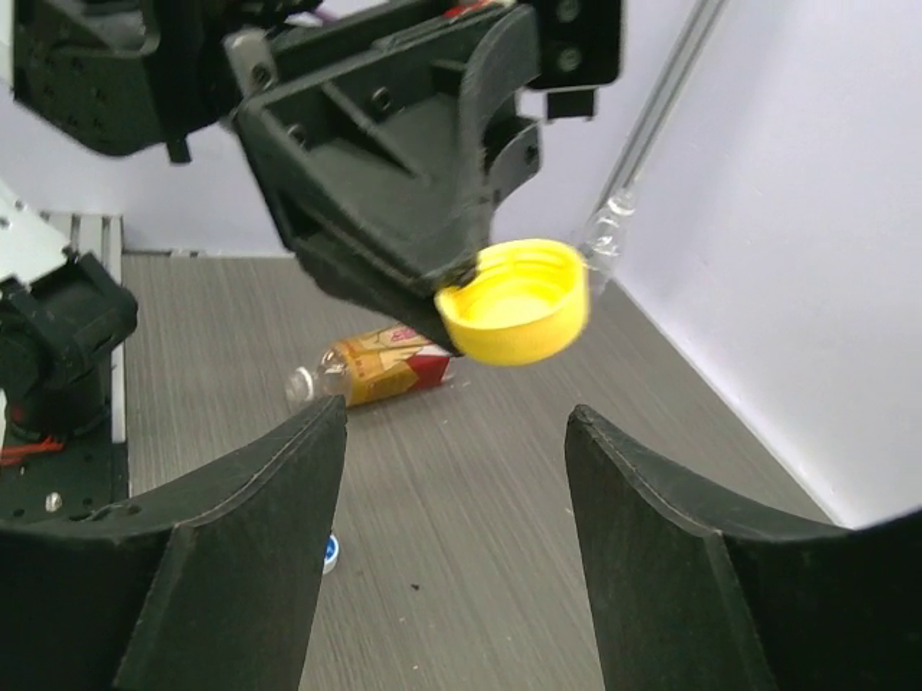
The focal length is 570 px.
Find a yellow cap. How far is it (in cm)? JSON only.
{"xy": [520, 313], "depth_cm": 11.6}
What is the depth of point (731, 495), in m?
0.086
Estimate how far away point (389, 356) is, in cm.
54.0
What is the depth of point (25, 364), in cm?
35.7
